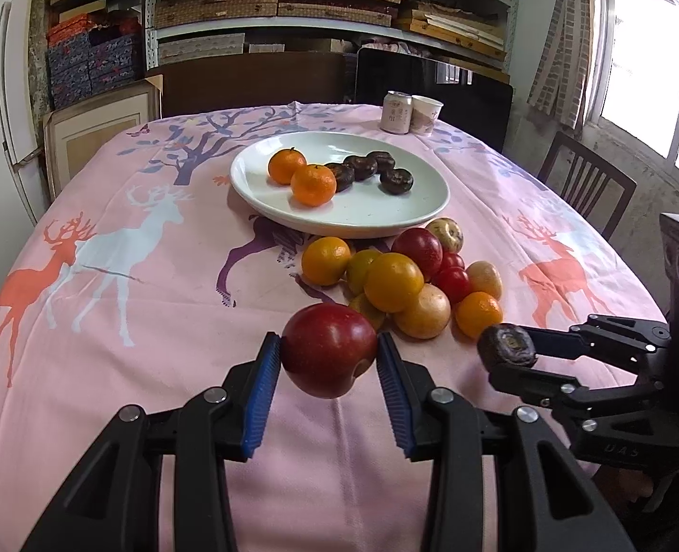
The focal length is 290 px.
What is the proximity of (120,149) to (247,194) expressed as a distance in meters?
0.421

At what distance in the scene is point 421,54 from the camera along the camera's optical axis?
1.199m

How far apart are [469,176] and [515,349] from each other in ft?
1.224

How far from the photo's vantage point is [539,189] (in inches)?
17.42

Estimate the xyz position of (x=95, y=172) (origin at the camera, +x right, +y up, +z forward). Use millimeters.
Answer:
(-407, 171, 339)

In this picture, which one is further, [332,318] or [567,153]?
[567,153]

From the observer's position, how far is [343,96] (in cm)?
117.0

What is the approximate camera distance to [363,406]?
16.2 cm

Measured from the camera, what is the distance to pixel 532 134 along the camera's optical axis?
128.8 cm

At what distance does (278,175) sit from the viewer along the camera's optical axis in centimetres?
31.5

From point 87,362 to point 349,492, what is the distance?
0.615 feet

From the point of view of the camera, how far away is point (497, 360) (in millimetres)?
146

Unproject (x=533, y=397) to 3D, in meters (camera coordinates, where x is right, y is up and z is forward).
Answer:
(0.101, -0.063, 0.119)

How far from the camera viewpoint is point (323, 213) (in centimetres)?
29.6

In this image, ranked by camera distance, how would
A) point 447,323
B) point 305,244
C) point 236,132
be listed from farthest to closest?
point 236,132, point 305,244, point 447,323

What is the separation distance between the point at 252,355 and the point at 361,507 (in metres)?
0.115

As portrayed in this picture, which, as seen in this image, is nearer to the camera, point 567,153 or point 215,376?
point 215,376

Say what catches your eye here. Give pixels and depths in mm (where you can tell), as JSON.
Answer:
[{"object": "tablecloth", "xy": [141, 335], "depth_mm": 170}, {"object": "can", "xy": [397, 112], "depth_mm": 540}, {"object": "plate", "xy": [398, 221]}, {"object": "cup", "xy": [427, 115], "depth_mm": 547}, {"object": "window", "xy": [640, 64]}]
